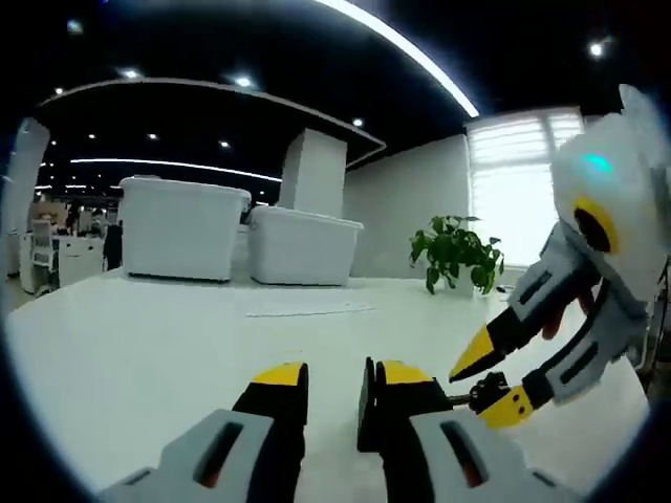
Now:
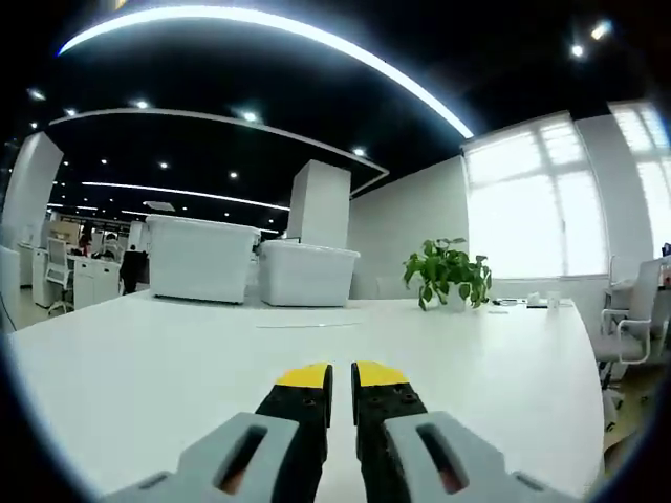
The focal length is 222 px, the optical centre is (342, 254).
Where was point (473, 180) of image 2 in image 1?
[475, 161]
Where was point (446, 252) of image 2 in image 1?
[456, 230]
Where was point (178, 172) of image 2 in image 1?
[167, 142]
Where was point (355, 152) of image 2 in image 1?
[353, 122]
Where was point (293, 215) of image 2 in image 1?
[284, 187]
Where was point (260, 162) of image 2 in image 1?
[253, 131]
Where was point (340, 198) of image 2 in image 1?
[335, 170]
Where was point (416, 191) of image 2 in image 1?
[415, 166]
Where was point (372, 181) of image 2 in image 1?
[369, 154]
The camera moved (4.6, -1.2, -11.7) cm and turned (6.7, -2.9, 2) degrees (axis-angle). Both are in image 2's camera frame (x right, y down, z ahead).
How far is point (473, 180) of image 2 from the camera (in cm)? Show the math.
Match in image 1: (475, 161)
Lens distortion: too large to triangulate
Depth ≈ 238.5 cm
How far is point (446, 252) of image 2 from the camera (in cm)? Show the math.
Match in image 1: (456, 230)
Lens distortion: too large to triangulate
Depth ≈ 94.0 cm
